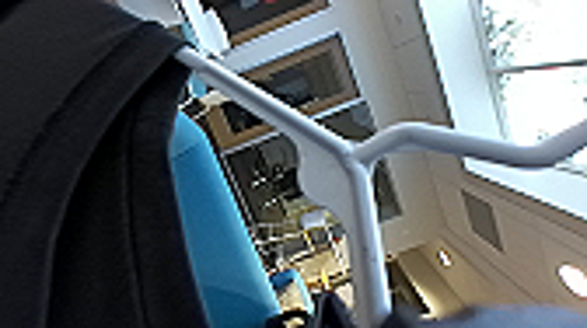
The spot at pixel x=462, y=102 appears at a camera distance of 3.5 m.
The direct distance between the spot at pixel x=448, y=57 and the spot at pixel x=487, y=99 works out to 0.7 m.
The camera is separated from the spot at pixel x=469, y=82 by 3.5 m.
From the viewpoint of this photo, the spot at pixel x=448, y=43 is 3.4 m away.
